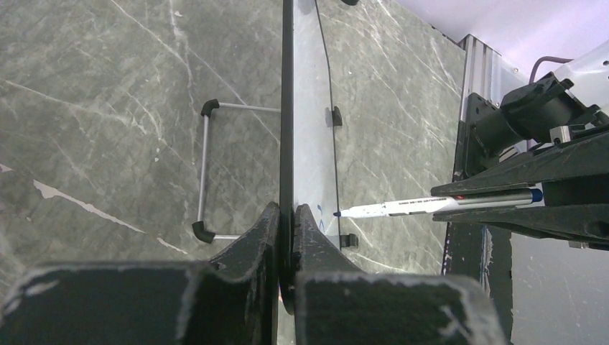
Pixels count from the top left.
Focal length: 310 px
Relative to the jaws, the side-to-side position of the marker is 137 mm to the right.
